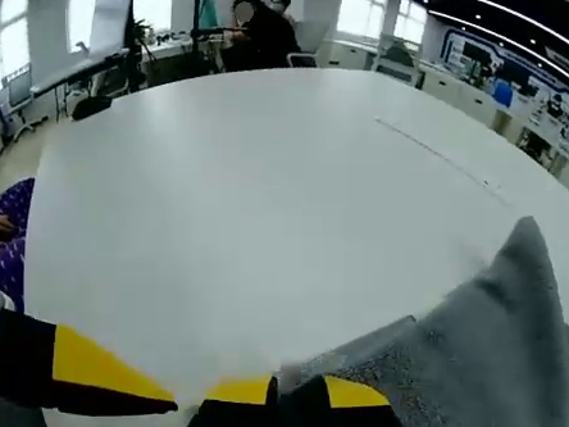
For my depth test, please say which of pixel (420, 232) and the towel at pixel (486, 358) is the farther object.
pixel (420, 232)
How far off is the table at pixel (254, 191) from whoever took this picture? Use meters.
0.262 meters
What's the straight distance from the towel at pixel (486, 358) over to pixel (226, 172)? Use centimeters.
29.2 centimeters
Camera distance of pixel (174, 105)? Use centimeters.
46.2 centimeters
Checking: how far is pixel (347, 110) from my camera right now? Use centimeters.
50.3 centimeters
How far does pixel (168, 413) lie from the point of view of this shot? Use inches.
4.2 inches
